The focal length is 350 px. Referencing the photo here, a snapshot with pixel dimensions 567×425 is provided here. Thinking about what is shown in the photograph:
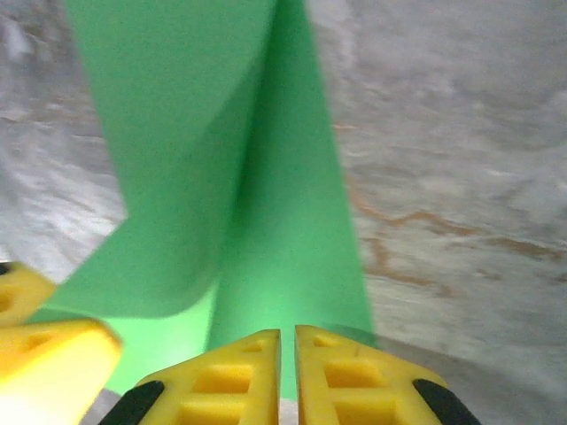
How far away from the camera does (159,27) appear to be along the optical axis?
0.109m

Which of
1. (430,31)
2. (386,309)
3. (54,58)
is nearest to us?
(430,31)

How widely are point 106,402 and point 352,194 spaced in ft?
0.801

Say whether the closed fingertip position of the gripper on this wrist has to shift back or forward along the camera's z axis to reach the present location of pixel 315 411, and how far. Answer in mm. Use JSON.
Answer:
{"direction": "back", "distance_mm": 38}

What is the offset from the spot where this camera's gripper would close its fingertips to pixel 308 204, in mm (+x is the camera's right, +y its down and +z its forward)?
(6, -38, 2)

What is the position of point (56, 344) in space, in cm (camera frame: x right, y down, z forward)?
(-5.5, 3.2, 8.3)

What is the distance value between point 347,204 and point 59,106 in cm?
14.6

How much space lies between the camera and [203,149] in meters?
0.114

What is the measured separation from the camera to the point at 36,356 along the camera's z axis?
80 mm

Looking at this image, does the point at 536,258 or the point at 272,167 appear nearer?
the point at 536,258

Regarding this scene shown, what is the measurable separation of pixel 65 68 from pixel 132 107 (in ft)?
0.152

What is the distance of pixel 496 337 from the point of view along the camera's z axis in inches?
3.06

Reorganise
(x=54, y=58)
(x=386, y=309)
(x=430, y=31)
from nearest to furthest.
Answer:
(x=430, y=31)
(x=386, y=309)
(x=54, y=58)

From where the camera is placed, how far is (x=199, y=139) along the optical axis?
0.373 feet

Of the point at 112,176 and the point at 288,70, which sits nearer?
the point at 288,70

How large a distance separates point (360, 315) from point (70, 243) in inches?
6.81

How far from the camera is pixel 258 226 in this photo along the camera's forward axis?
0.106 m

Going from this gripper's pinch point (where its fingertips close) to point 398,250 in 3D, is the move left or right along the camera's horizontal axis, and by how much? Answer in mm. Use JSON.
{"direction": "right", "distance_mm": 27}

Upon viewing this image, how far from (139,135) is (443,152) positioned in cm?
10.7

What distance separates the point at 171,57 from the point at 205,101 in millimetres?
20

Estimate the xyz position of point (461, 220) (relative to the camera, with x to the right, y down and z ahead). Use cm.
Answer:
(3.8, 0.2, 7.5)

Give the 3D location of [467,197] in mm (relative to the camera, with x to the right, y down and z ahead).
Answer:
(39, -3, 73)

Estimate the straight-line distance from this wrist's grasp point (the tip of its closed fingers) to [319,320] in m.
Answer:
0.015

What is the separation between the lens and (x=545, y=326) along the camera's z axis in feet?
0.234

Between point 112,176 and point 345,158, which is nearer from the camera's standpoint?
point 345,158

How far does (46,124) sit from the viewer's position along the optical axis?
6.68 inches

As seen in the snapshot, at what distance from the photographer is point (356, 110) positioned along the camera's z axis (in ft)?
0.265
